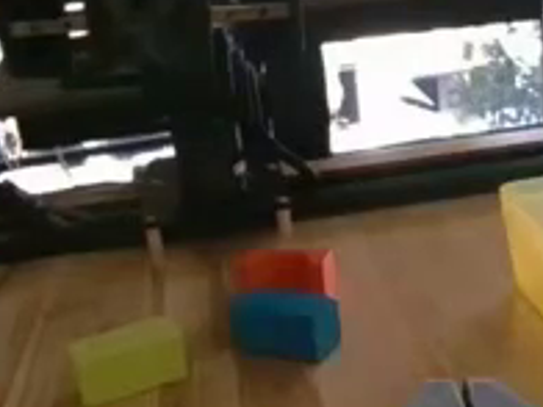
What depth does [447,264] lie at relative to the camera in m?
0.634

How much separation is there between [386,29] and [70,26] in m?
0.619

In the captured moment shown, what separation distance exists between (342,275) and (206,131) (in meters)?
0.183

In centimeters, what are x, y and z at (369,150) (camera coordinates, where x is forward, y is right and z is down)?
(88.9, 10.0, -5.2)

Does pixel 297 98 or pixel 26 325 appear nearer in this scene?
pixel 26 325

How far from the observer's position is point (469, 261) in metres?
0.634

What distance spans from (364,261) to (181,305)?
13.7 cm

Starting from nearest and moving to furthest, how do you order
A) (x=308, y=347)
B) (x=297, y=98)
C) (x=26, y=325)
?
(x=308, y=347) → (x=26, y=325) → (x=297, y=98)

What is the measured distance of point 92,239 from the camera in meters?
0.760

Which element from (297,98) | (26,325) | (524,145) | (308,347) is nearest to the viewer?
(308,347)

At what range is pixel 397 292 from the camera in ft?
1.981

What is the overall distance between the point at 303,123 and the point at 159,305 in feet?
1.818

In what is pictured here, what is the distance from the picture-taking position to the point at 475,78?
3.001 m

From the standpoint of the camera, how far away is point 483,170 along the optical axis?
798mm

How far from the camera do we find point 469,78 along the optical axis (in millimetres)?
3003

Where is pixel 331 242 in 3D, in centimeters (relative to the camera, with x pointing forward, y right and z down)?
(70.7, 4.9, 3.1)

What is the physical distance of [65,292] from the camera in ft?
2.236

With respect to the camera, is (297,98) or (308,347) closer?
(308,347)

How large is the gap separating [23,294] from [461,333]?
33.4 cm

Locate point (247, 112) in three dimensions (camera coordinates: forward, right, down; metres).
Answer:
(0.770, -0.017, -0.076)

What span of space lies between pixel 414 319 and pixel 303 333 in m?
0.081

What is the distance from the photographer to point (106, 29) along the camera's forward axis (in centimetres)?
57.6

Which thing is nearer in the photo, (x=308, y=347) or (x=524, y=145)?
(x=308, y=347)
